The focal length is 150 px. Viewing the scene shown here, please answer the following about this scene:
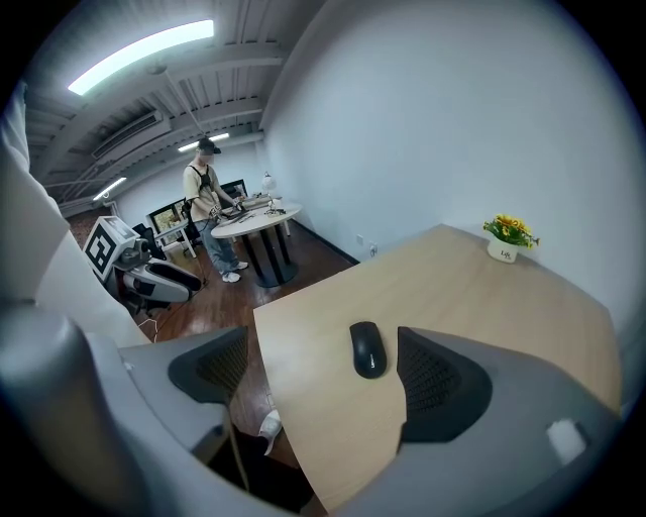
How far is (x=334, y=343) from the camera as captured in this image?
11.66 inches

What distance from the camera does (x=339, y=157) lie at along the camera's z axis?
1332mm

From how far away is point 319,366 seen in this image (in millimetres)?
258

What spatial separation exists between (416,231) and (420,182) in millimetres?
325

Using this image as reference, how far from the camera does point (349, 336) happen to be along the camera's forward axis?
0.305 metres

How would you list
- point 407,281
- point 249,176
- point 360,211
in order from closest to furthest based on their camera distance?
point 407,281
point 360,211
point 249,176

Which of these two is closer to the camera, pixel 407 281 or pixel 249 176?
pixel 407 281

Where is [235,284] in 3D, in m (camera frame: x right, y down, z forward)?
(-1.192, 0.375, 1.883)

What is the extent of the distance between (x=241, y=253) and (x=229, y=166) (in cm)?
370.9

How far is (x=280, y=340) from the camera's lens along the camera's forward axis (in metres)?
0.316

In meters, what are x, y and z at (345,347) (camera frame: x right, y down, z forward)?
(0.045, 0.188, 0.284)

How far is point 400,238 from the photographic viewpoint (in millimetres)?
1086

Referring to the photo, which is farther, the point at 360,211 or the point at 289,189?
the point at 289,189

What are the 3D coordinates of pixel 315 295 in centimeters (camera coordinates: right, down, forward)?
(-2.4, 11.2, 43.2)

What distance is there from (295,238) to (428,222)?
239.2cm

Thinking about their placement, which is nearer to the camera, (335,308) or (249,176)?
(335,308)

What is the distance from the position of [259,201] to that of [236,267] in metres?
1.282

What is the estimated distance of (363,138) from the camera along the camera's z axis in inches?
38.91

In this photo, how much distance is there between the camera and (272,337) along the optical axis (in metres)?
0.325

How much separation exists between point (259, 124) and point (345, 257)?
13.969ft

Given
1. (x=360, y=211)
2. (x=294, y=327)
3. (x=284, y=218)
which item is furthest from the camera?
(x=360, y=211)

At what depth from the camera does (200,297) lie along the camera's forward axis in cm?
170.1

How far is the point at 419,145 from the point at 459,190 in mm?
339
